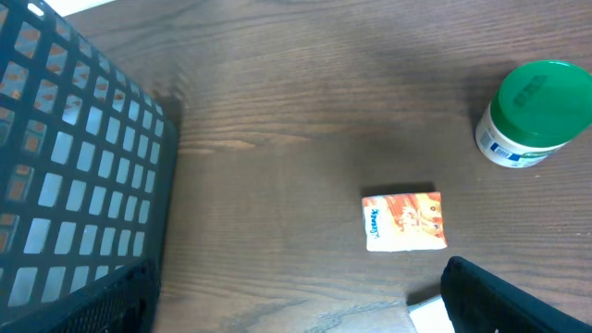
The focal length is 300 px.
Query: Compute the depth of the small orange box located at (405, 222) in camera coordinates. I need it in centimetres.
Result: Approximately 27.9 cm.
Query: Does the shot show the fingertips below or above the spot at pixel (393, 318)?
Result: Above.
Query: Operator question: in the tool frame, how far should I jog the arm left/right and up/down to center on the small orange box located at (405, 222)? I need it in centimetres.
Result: Right by 10.0 cm and down by 9.7 cm.
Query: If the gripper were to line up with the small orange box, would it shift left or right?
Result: Right.
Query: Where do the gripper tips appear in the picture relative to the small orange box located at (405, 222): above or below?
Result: Below.
